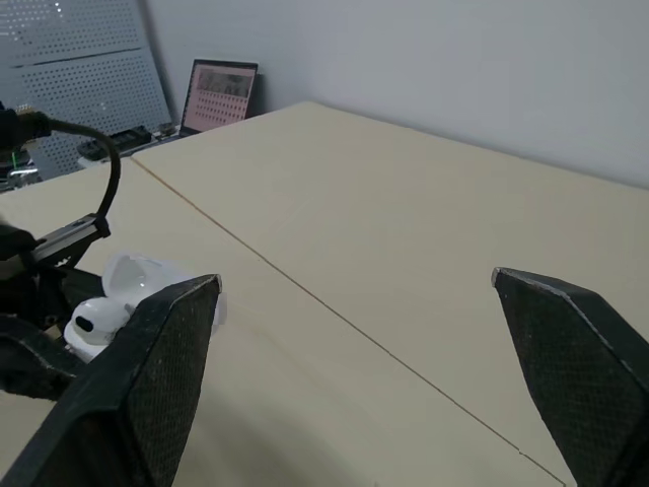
Q: Tell me the distance from the viewpoint to point (x=627, y=357).
A: ~6.0 cm
Q: how far point (x=269, y=439) from point (x=283, y=262)
A: ~19.3 cm
Q: Let me know the depth of point (x=361, y=419).
A: ~24.6 cm
Q: Say the depth of point (x=344, y=316).
A: ~33.2 cm
